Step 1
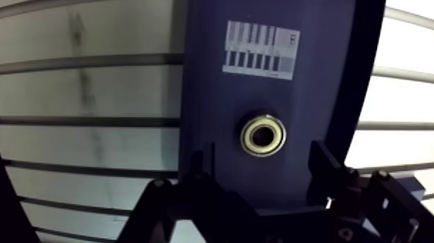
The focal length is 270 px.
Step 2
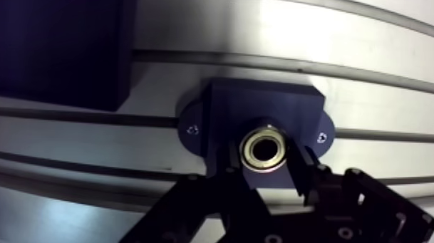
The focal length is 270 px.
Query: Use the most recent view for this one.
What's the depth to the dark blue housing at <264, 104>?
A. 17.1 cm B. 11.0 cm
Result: A
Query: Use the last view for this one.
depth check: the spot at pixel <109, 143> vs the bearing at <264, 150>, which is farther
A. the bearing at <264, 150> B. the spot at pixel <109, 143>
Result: B
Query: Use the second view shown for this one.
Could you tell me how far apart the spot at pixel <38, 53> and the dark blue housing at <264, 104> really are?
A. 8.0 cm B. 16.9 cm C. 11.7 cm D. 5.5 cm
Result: B
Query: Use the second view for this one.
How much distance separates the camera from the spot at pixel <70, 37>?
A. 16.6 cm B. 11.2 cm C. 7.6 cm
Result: A
